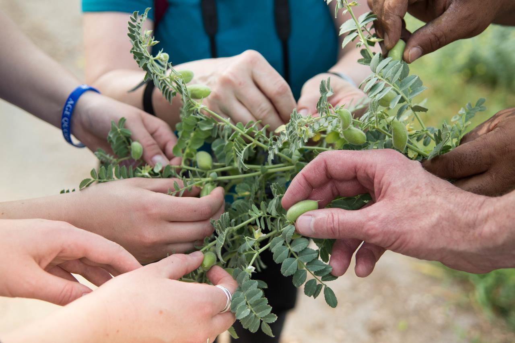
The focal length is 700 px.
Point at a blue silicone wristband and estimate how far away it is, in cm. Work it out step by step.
Pixel: (70, 112)
Opposite edges: (65, 140), (81, 84)
Span in the image = √((81 − 65)² + (140 − 84)²) = 58 px
Physical span ≈ 5.7 cm
Depth = focal length × physical span / span in the image = 700 × 5.7 / 58 = 68.8 cm
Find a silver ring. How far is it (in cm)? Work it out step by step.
Pixel: (228, 298)
Opposite edges: (224, 287), (227, 310)
Span in the image = √((227 − 224)² + (310 − 287)²) = 23 px
Physical span ≈ 1.8 cm
Depth = focal length × physical span / span in the image = 700 × 1.8 / 23 = 54.8 cm
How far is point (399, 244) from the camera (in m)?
0.50
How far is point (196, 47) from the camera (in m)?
0.75
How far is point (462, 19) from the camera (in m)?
0.56
